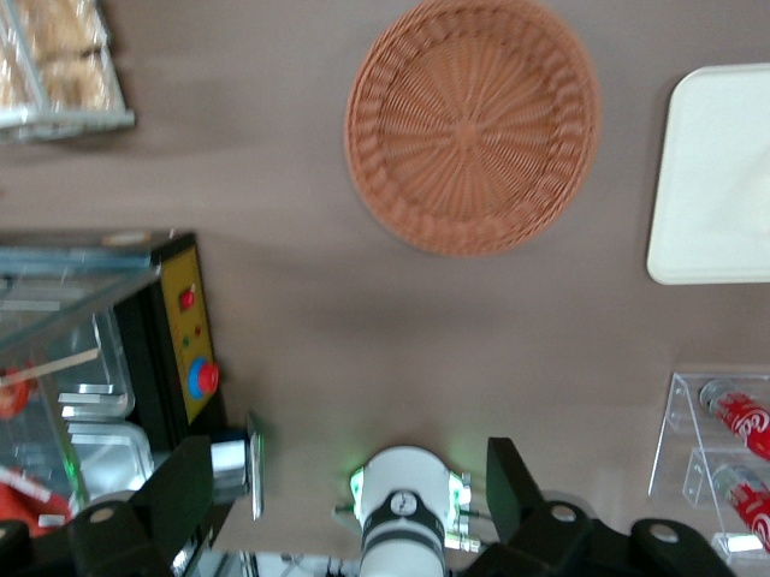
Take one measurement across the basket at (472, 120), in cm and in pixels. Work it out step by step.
Physical size: about 29.1 cm
Edge pixels: (345, 128), (598, 128)
Apparent size = 598 - 345 = 253 px
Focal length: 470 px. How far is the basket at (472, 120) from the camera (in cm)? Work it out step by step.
Depth = focal length * physical size / apparent size = 470 * 29.1 / 253 = 54.1 cm
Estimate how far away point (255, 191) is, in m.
0.642
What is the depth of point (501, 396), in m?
0.723
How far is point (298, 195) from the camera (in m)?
0.639
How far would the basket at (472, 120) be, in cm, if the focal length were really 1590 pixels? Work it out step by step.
Depth = focal length * physical size / apparent size = 1590 * 29.1 / 253 = 182.9 cm
